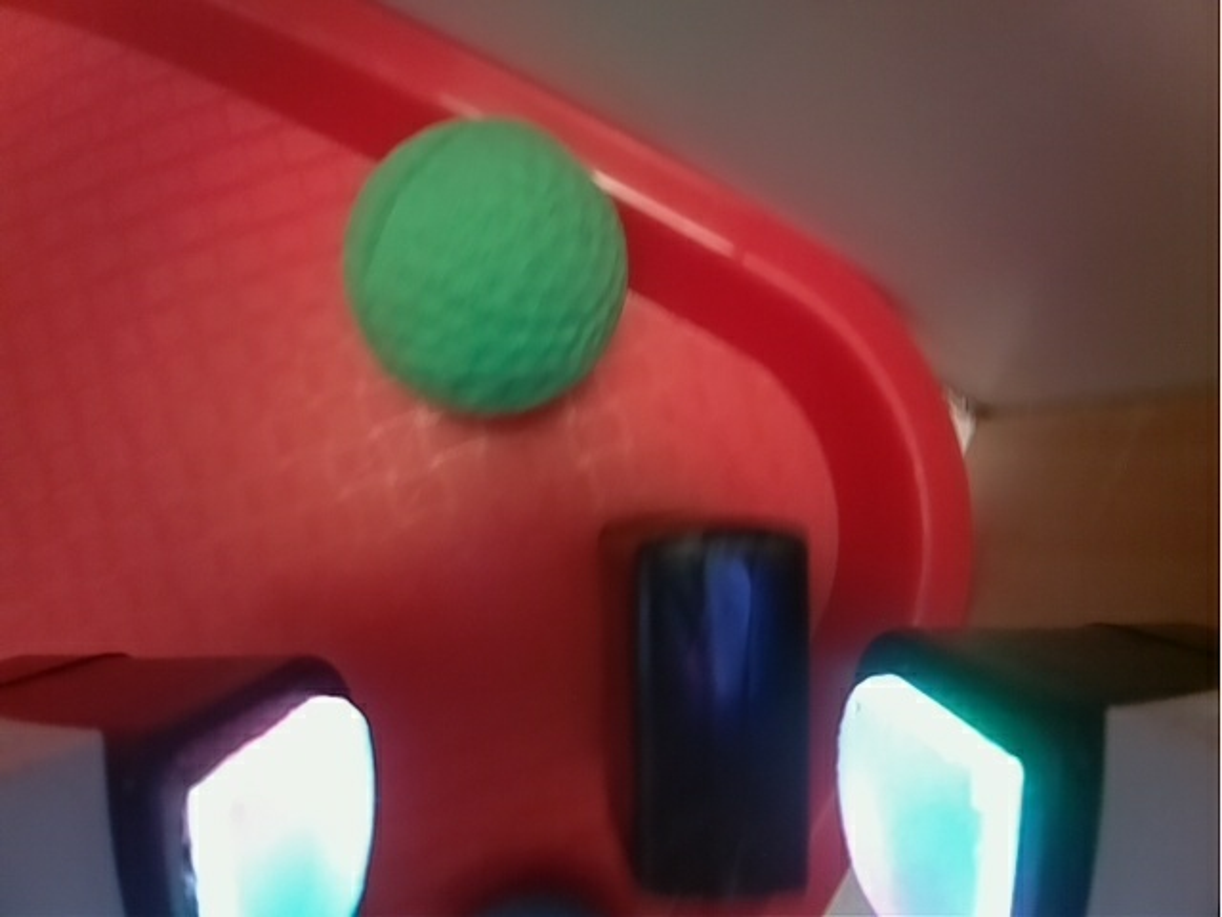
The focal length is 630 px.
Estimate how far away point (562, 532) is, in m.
0.115
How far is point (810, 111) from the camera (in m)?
0.078
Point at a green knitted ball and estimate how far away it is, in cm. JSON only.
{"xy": [485, 258], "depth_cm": 7.4}
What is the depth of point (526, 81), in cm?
9.6
